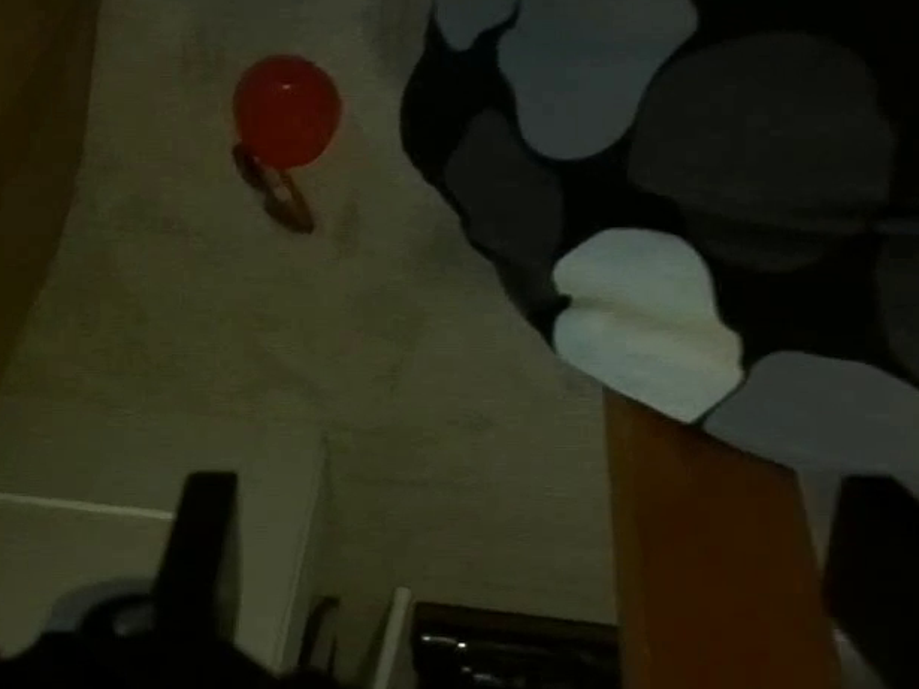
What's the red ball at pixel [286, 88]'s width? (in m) About 0.116 m.
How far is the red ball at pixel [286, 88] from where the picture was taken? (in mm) Somewhere near 1184 mm.
